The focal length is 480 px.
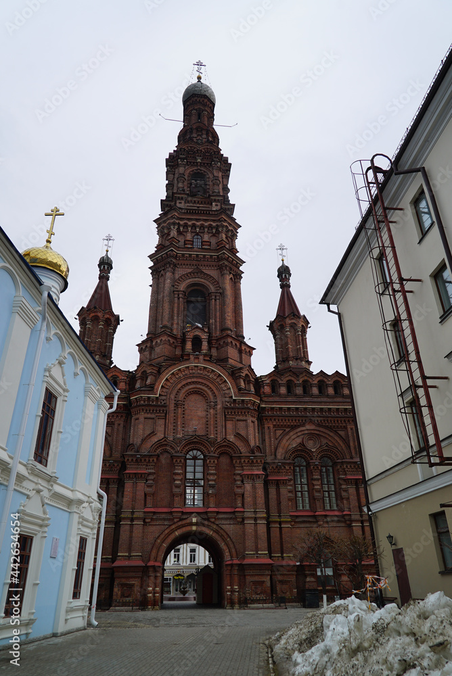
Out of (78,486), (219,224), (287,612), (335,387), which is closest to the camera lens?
(78,486)

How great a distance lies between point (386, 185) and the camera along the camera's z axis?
13211mm

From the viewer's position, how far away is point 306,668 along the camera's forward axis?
7.16m

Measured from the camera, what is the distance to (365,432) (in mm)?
15516

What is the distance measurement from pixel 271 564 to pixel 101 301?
21803 millimetres

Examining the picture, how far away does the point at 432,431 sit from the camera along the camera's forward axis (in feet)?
37.5

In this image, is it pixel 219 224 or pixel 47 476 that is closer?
pixel 47 476

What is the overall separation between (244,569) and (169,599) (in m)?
15.4

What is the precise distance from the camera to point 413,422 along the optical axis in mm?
12602

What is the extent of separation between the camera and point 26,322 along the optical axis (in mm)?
11164

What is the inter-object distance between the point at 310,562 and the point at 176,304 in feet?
58.1

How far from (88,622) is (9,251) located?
12657 mm

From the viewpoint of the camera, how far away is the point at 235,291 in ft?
114

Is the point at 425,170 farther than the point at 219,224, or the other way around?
the point at 219,224

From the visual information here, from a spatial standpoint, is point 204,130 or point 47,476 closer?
point 47,476

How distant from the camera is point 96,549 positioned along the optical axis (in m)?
25.5

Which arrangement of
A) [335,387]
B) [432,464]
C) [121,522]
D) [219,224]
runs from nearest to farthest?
[432,464], [121,522], [335,387], [219,224]

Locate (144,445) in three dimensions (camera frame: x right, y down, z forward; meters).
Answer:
(-4.44, 5.87, 26.36)

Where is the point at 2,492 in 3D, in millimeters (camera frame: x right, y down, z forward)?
(-4551, 3146, 9859)

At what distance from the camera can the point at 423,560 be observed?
11.3 meters

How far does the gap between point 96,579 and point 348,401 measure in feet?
60.2

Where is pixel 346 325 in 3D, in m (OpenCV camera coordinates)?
(4.28, -0.44, 17.19)

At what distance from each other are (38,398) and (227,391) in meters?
17.3
